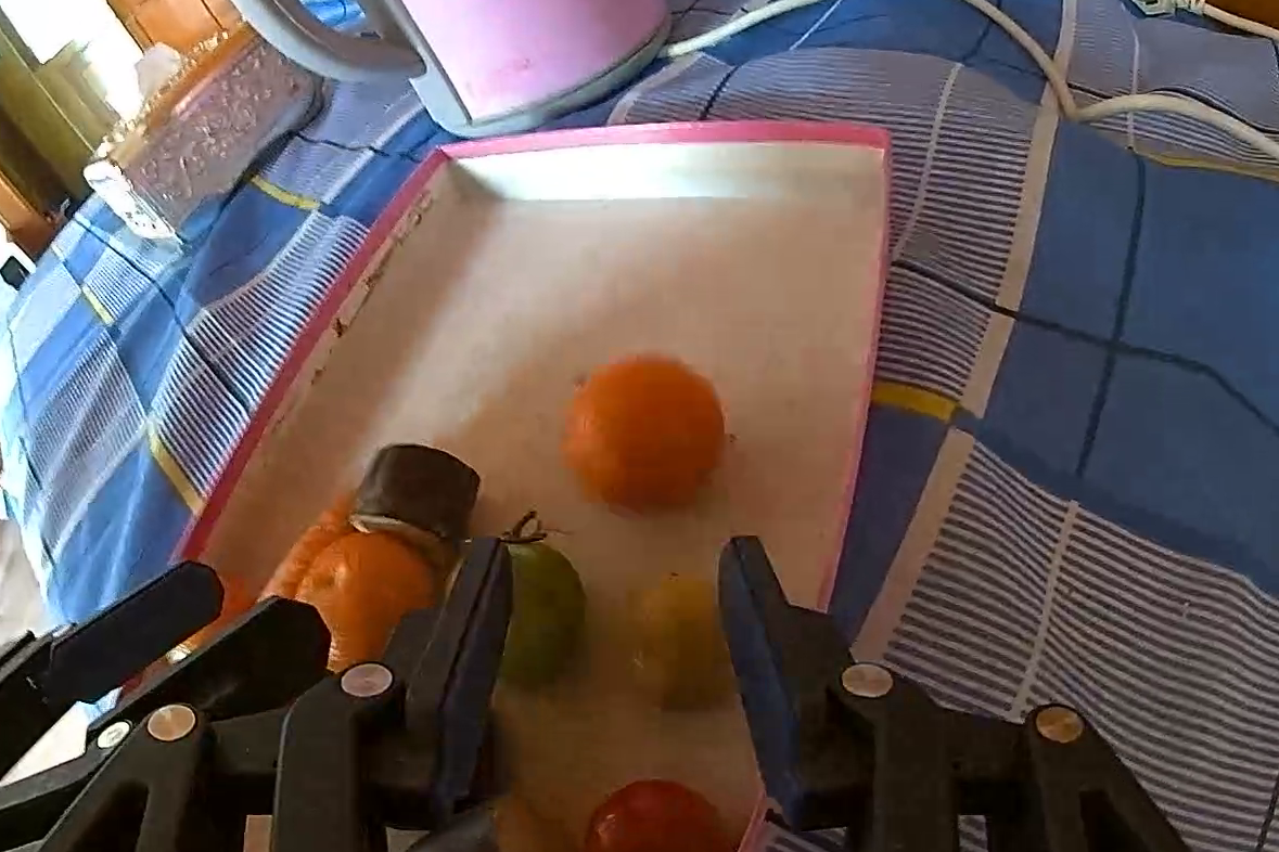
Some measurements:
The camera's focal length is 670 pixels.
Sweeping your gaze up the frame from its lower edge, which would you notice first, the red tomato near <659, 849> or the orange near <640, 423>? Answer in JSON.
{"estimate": "the red tomato"}
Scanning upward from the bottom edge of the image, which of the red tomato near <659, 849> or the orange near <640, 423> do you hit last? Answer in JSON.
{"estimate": "the orange"}
